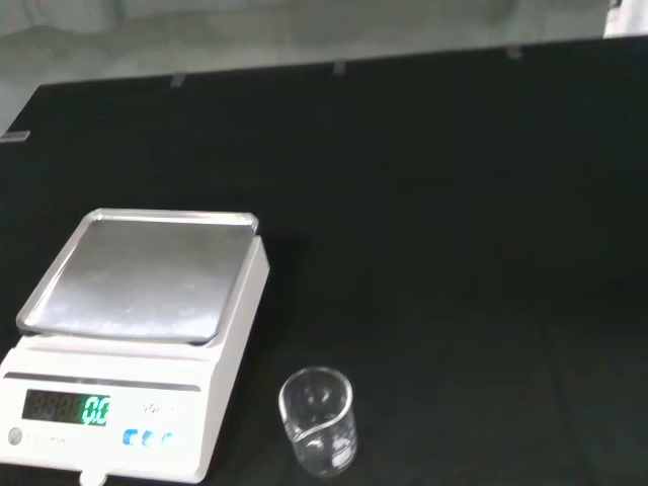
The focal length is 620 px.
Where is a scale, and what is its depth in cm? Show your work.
Location: (132, 343)
Edge pixels: (22, 307), (237, 373)
Span in the image = √((237 - 22)² + (373 - 307)²) = 225 px
Physical span ≈ 19.4 cm
Depth = focal length × physical span / span in the image = 620 × 19.4 / 225 = 53.5 cm
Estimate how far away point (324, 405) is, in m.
0.504
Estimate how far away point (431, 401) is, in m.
0.522
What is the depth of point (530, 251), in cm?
63.7
